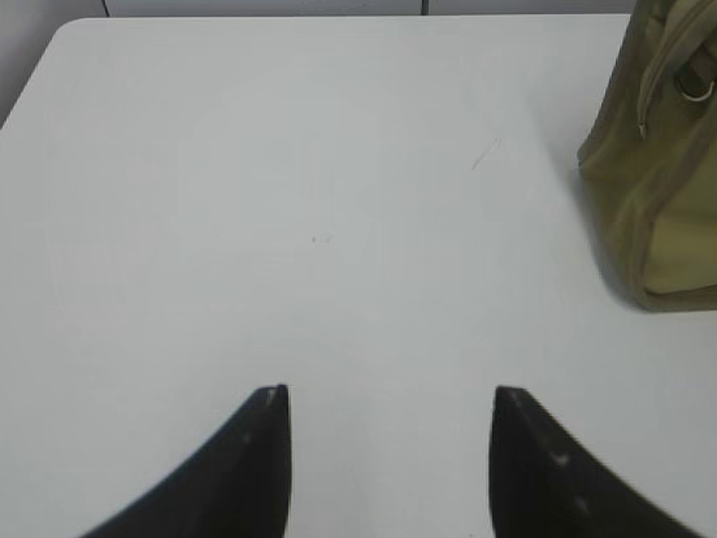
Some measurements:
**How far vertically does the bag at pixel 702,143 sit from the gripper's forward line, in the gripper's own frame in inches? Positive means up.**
+0.4

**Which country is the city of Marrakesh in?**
Morocco

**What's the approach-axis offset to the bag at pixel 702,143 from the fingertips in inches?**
9.4

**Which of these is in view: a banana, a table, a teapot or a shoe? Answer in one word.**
Table

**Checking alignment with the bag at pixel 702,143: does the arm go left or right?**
right

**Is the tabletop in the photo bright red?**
No, it's white or pale grey.

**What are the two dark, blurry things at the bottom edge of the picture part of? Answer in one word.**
Gripper

